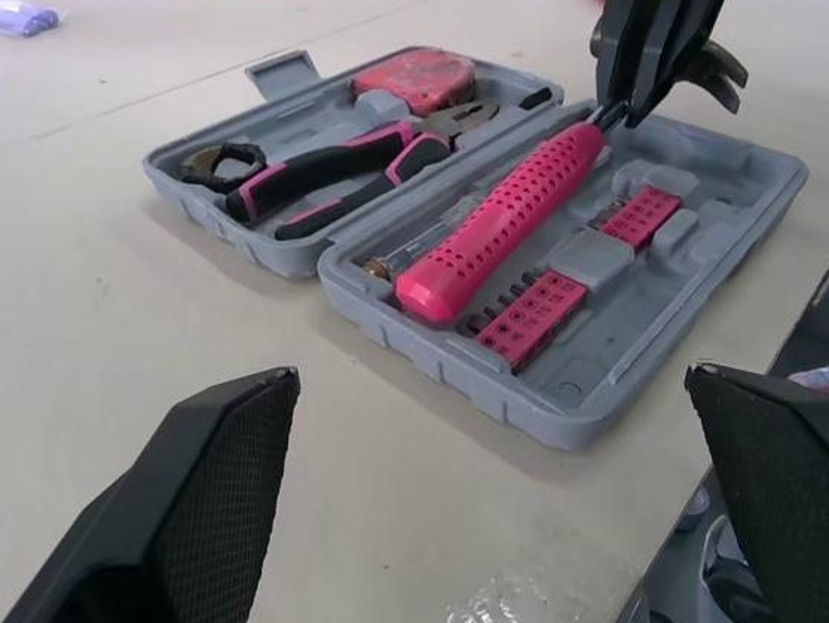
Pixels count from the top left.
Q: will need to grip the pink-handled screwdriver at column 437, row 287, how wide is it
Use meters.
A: about 0.021 meters
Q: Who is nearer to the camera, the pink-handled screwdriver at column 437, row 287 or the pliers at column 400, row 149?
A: the pink-handled screwdriver
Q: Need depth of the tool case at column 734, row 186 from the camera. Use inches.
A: about 10.5 inches
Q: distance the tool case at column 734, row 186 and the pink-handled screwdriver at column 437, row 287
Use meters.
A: about 0.164 meters
